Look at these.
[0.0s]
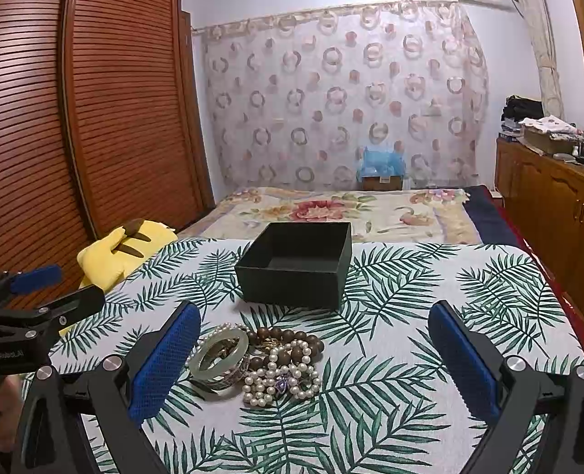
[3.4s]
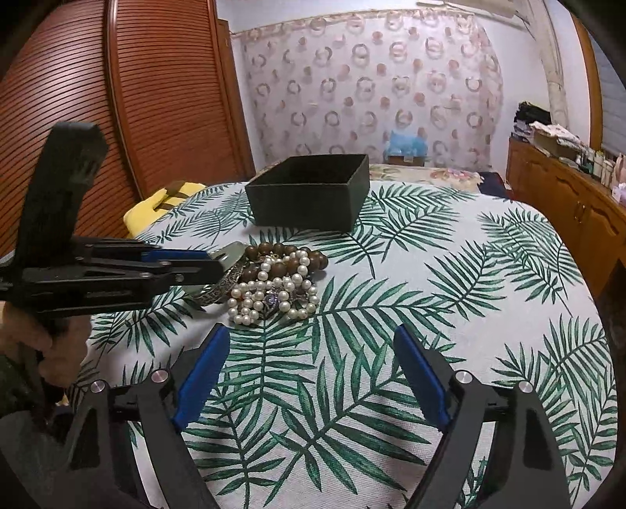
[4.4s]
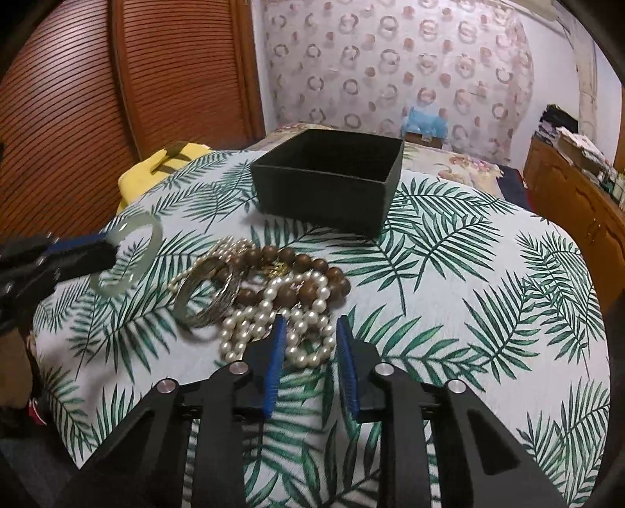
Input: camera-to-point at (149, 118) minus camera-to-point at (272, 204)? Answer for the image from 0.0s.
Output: about -16.1 inches
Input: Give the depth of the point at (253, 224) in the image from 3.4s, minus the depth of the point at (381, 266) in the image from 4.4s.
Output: 5.0 inches
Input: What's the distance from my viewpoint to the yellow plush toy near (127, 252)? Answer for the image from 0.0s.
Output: about 28.7 inches
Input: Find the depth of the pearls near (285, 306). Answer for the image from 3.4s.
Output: about 6.8 inches
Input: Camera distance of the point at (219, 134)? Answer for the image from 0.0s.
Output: about 90.8 inches
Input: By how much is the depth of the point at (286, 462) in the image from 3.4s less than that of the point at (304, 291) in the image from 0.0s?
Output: 8.9 inches
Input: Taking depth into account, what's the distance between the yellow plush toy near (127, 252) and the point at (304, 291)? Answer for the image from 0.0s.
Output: about 25.4 inches
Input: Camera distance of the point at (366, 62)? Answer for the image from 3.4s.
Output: about 56.5 inches
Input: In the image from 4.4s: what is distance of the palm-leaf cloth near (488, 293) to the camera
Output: about 6.1 inches
